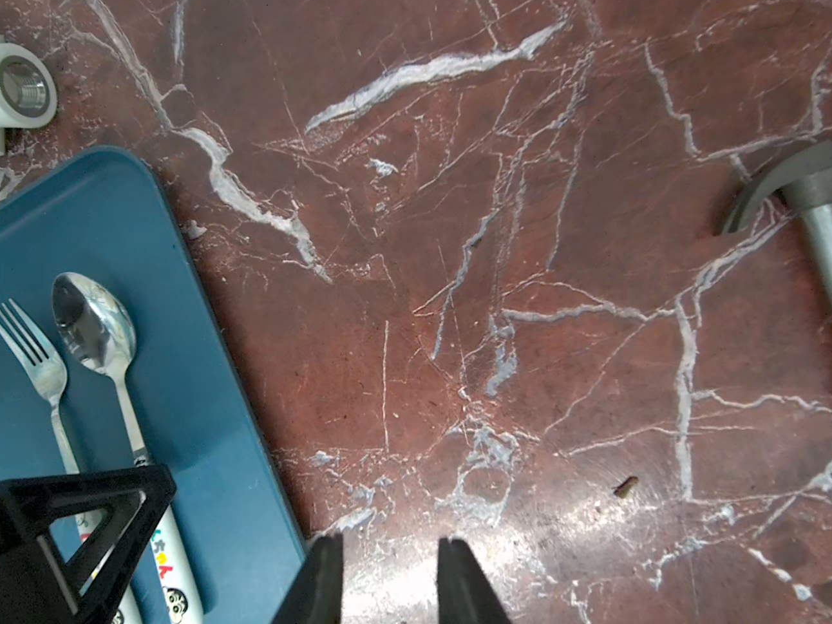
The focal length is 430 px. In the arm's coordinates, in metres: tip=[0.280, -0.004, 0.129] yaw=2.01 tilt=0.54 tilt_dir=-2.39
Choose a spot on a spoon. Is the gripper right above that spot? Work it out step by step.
Spoon: pixel (89, 315)
Spot straight below the gripper: (433, 439)
Error right in the image ≈ -0.172 m
Error up in the image ≈ 0.054 m
Image right, in the arm's axes = (cos(yaw), sin(yaw)) = (cos(2.01), sin(2.01)) = (-0.425, 0.905)
Image up, in the arm's axes = (-sin(yaw), cos(yaw)) = (-0.905, -0.425)
Move = error right × image right + error up × image up = -0.172 × (-0.425, 0.905) + 0.054 × (-0.905, -0.425) = (0.024, -0.179) m
Goal = tip + move = (0.280, -0.004) + (0.024, -0.179) = (0.304, -0.183) m
Distance to move = √(0.024² + (-0.179)²) = 0.181 m
Lined up (within 0.02 m)? 0.181 ≥ 0.02, so no
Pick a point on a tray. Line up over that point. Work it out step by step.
Tray: pixel (89, 221)
Spot straight below the gripper: (433, 439)
Error right in the image ≈ -0.191 m
Error up in the image ≈ 0.104 m
Image right, in the arm's axes = (cos(yaw), sin(yaw)) = (cos(2.01), sin(2.01)) = (-0.425, 0.905)
Image up, in the arm's axes = (-sin(yaw), cos(yaw)) = (-0.905, -0.425)
Move = error right × image right + error up × image up = -0.191 × (-0.425, 0.905) + 0.104 × (-0.905, -0.425) = (-0.013, -0.217) m
Goal = tip + move = (0.280, -0.004) + (-0.013, -0.217) = (0.267, -0.221) m
Distance to move = √((-0.013)² + (-0.217)²) = 0.217 m
Lined up already (within 0.02 m)? 0.217 ≥ 0.02, so no
